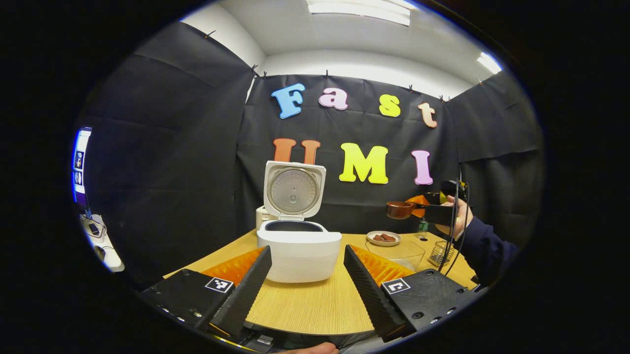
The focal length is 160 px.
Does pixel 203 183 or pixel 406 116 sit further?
pixel 406 116

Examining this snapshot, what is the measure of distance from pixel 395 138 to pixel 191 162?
1.358m

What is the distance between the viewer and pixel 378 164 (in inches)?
40.18

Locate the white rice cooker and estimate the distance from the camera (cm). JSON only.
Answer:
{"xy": [299, 253], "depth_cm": 32.4}

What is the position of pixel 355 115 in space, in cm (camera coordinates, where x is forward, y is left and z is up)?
(104.2, -29.3, 54.0)

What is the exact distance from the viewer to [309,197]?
1.954 ft

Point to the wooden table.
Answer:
(315, 305)

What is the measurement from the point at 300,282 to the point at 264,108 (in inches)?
47.48

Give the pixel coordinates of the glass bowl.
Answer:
(396, 251)

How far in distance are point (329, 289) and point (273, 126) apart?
109.2cm

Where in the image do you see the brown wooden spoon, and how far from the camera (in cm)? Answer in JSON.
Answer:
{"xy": [399, 209], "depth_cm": 36.1}

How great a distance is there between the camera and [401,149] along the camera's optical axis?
3.321 feet

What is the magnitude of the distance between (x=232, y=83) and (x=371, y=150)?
116.0 cm

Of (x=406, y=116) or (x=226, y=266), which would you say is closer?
(x=226, y=266)

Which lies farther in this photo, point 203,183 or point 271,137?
point 271,137

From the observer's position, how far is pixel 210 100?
69.4cm

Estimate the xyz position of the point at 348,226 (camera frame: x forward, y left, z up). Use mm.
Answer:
(983, -222, -352)

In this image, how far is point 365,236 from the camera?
0.832 meters

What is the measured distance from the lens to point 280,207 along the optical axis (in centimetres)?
57.6

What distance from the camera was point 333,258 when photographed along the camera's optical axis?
35.7cm

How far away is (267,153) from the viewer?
1011mm
